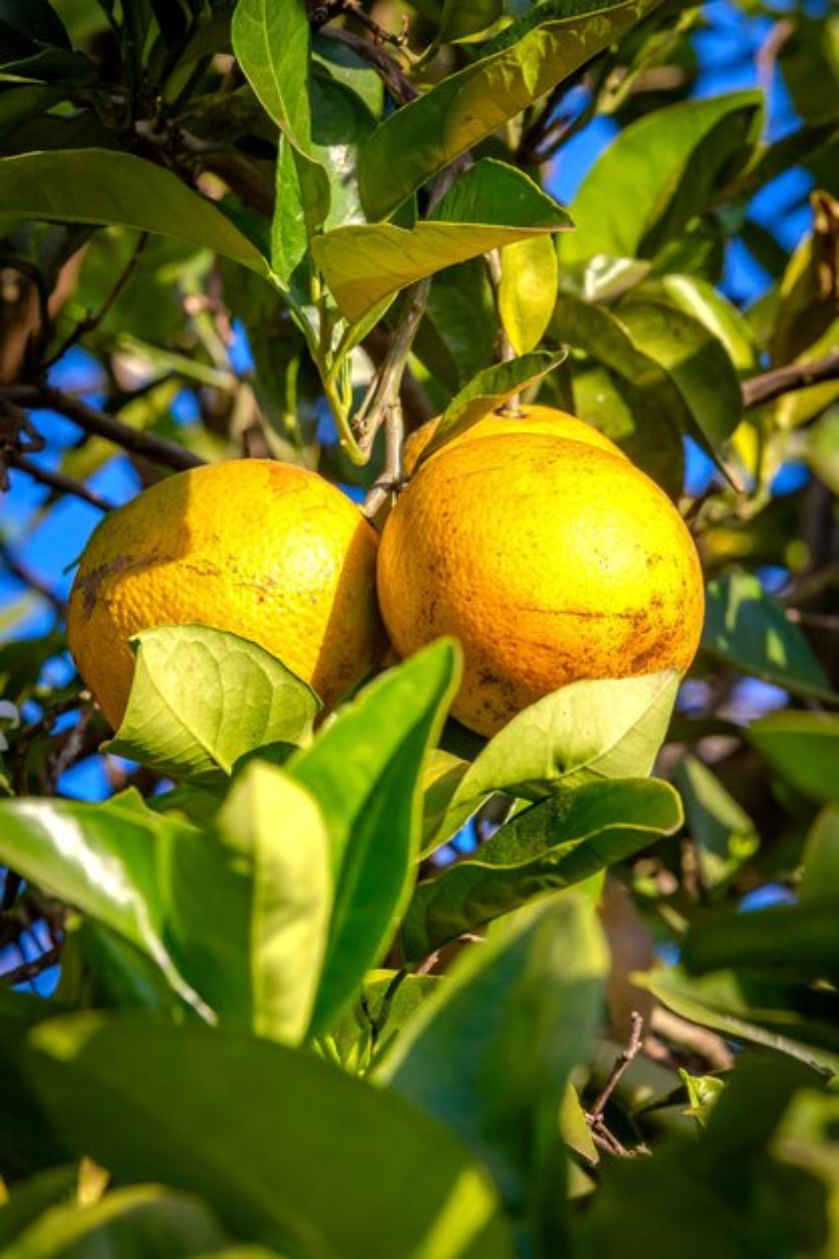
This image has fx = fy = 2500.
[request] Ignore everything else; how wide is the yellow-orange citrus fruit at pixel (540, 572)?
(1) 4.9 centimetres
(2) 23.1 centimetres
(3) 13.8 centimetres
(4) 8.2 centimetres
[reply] 4
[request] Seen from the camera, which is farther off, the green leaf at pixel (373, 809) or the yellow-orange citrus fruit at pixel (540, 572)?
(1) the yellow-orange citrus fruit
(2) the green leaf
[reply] 1
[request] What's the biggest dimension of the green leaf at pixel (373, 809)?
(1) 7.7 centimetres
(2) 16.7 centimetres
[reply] 1
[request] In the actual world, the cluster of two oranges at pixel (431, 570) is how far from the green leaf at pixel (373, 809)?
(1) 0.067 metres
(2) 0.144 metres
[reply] 2
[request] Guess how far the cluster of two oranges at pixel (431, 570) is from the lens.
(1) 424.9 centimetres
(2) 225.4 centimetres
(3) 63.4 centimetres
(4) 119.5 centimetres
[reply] 3
